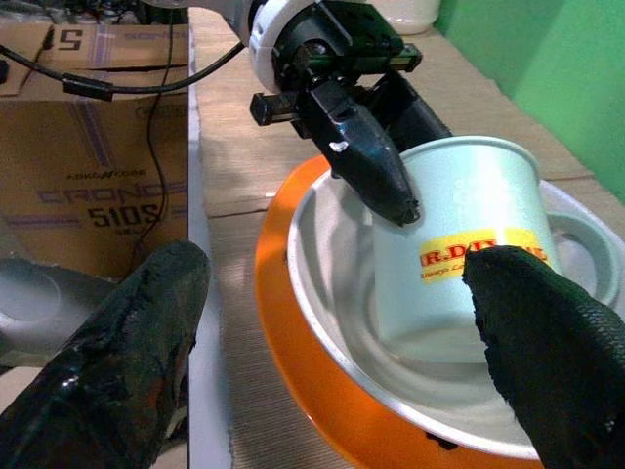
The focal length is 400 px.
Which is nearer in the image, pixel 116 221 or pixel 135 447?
pixel 135 447

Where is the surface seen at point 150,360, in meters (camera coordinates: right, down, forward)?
(-0.028, 0.022, 0.067)

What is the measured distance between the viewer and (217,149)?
0.33 meters

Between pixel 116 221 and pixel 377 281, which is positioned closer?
pixel 377 281

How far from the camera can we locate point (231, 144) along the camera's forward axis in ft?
1.10

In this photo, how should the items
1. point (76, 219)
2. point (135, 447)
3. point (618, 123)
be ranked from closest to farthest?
point (135, 447) → point (618, 123) → point (76, 219)

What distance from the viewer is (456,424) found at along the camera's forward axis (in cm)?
13.2

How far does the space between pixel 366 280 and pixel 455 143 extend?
9.2cm

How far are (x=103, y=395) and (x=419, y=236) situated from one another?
12.3 centimetres

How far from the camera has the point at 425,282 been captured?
0.490 ft

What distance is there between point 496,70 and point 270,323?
41.0 cm

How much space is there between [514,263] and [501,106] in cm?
39.0

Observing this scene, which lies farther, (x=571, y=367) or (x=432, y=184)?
(x=432, y=184)

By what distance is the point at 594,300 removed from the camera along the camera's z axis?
0.07 metres

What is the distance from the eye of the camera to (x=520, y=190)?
158 mm

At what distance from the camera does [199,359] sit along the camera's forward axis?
21.1 cm

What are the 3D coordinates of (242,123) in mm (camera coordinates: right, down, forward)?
(-63, -100, 360)

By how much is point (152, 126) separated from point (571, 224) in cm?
69.7

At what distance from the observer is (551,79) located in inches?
14.95

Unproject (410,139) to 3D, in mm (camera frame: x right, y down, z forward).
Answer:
(50, -48, 201)

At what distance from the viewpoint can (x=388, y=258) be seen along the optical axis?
0.551 ft

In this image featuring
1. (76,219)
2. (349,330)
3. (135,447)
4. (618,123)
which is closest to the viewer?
(135,447)

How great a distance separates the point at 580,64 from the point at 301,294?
0.35 metres
